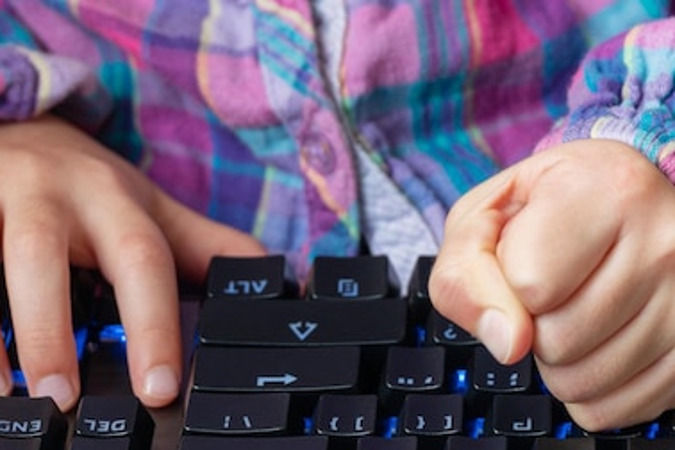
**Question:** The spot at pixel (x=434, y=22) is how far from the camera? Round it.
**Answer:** 25 inches

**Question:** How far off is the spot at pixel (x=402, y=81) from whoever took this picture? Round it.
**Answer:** 25 inches

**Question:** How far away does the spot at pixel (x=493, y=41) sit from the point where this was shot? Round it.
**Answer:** 25 inches

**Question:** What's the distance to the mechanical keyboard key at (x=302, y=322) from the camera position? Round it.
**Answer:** 22 inches

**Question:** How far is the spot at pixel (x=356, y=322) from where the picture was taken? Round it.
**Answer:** 22 inches

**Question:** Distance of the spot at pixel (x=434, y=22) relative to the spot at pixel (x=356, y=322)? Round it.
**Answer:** 4 inches

